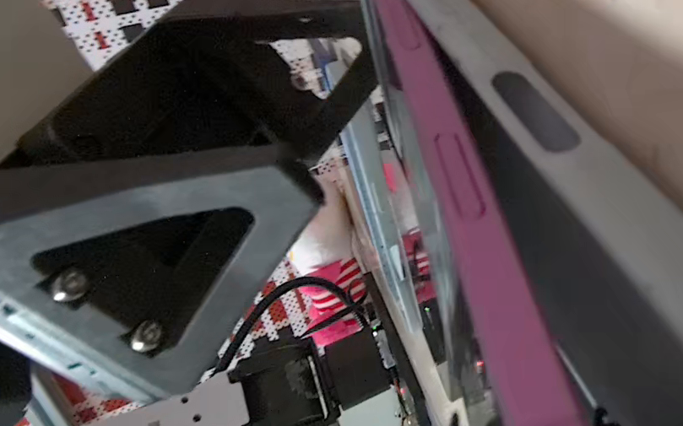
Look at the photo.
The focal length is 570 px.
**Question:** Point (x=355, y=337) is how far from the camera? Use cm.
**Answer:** 59.0 cm

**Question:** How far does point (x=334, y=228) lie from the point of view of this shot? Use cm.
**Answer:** 71.8 cm

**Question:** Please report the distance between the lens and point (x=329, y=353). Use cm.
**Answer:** 58.8 cm

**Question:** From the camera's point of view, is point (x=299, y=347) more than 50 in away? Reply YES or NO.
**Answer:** NO

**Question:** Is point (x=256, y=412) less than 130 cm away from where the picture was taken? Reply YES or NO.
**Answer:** YES

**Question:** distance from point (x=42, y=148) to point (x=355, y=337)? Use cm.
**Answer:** 44.0 cm

